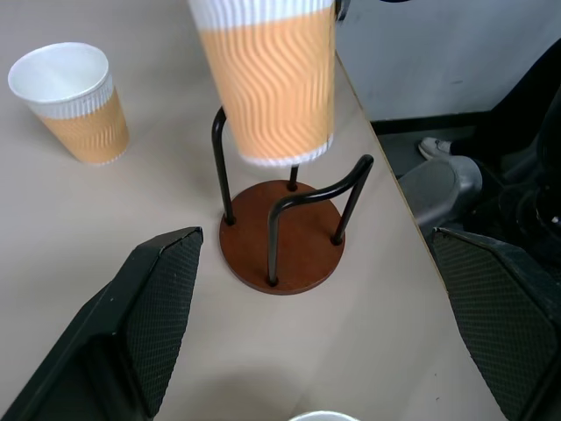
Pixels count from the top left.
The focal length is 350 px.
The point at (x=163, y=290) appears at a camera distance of 75 millimetres.
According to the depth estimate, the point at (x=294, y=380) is 239 millimetres from the camera.
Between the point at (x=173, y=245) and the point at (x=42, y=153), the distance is 327 millimetres.
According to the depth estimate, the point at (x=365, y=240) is 299 millimetres from the camera.
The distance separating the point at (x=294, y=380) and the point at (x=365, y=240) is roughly 127 millimetres.
